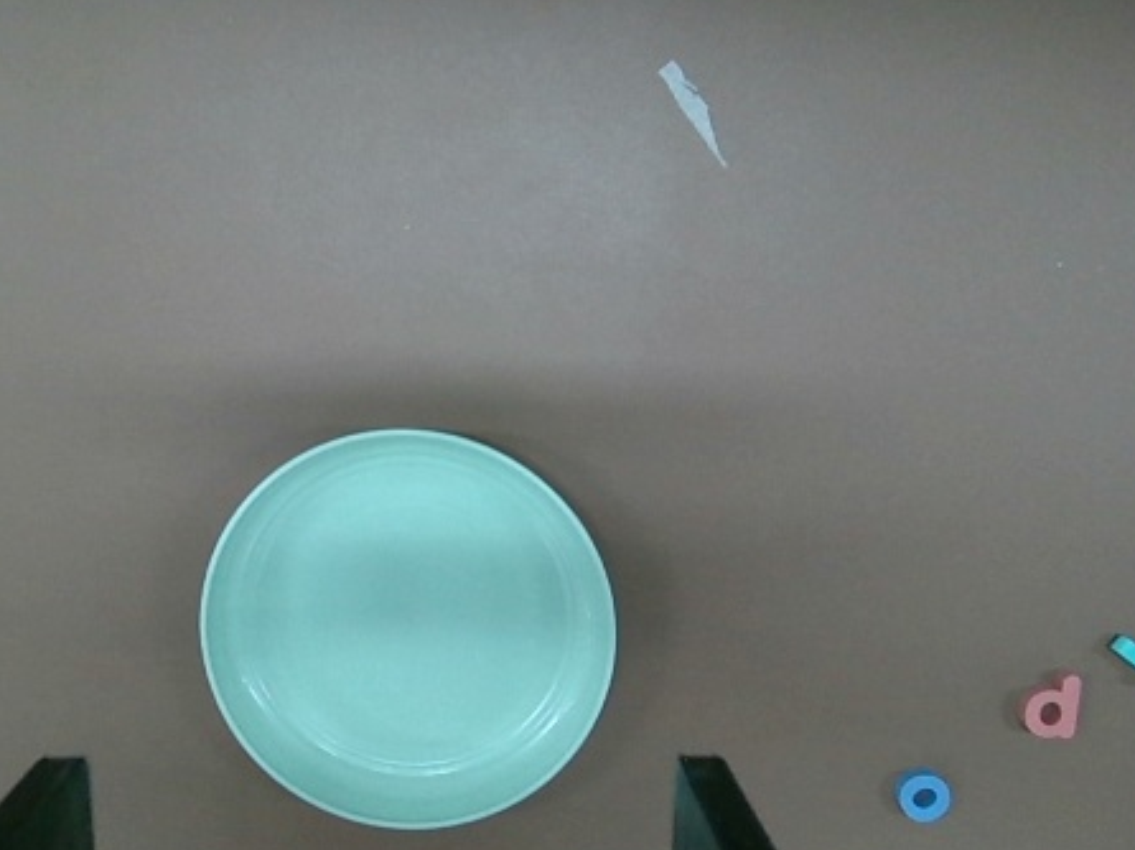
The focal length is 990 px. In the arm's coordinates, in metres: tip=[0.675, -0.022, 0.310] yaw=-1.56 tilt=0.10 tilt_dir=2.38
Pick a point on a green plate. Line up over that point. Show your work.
Green plate: at (408, 609)
Where the gripper would land: (468, 440)
Offset right in the picture ≈ -0.032 m
Offset up in the picture ≈ -0.089 m
Picture right, in the arm's axes = (cos(yaw), sin(yaw)) = (cos(-1.56), sin(-1.56)) = (0.011, -1.000)
Picture up, in the arm's axes = (-sin(yaw), cos(yaw)) = (1.000, 0.011)
Move = offset right × picture right + offset up × picture up = -0.032 × (0.011, -1.000) + (-0.089) × (1.000, 0.011) = (-0.089, 0.031) m
New position = tip + move = (0.675, -0.022) + (-0.089, 0.031) = (0.586, 0.009) m
Length of the move = √((-0.089)² + 0.031²) = 0.094 m
Lined up already (within 0.02 m)? 0.094 ≥ 0.02, so no
